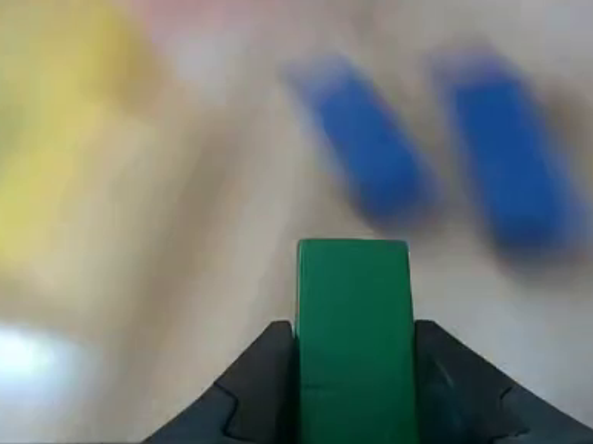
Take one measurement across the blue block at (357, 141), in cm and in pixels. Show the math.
Actual size ≈ 2.4 cm
Edge pixels: (334, 154), (396, 122)
Size in pixels = sqrt((396 - 334)^2 + (154 - 122)^2) = 70 px
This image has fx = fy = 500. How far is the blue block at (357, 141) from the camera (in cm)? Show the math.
Distance = focal length * actual size / size in pixels = 500 * 2.4 / 70 = 17.1 cm
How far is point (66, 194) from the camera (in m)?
0.244
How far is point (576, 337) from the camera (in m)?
0.136
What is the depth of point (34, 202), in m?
0.226
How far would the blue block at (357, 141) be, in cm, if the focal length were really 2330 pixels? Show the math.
Distance = focal length * actual size / size in pixels = 2330 * 2.4 / 70 = 79.9 cm
